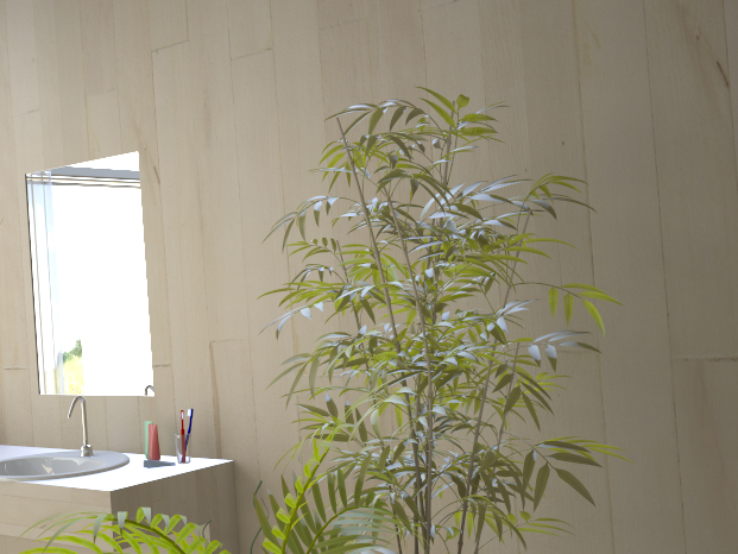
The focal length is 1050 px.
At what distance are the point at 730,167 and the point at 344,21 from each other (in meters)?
1.21

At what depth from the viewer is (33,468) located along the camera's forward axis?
145 inches

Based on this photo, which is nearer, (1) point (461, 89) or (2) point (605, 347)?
(2) point (605, 347)

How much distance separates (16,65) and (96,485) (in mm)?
1823

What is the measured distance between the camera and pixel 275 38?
3.28 meters

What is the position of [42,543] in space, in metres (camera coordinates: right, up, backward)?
(-1.21, -0.99, -3.83)

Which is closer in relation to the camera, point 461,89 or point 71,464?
point 461,89

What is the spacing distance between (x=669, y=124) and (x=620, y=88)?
6.1 inches

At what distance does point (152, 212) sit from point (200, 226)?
24cm

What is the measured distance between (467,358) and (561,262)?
0.61 m

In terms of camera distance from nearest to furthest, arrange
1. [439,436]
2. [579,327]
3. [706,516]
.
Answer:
1. [439,436]
2. [706,516]
3. [579,327]

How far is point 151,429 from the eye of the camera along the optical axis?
3.46m

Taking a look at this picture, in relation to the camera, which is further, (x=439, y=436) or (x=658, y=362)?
(x=658, y=362)

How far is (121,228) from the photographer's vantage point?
372 cm

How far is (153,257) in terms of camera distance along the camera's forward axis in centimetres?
363

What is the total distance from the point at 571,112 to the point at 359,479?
114cm

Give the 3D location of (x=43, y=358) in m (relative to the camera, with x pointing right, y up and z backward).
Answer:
(-1.26, -0.32, -4.01)

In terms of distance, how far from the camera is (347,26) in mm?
3119

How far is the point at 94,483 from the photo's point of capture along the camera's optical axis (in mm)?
3152

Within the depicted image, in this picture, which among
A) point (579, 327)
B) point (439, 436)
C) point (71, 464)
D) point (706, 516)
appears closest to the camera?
point (439, 436)

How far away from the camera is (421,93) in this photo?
2981 mm

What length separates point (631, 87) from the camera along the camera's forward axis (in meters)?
2.64

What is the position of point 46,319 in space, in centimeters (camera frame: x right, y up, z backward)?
(-124, -16, -399)
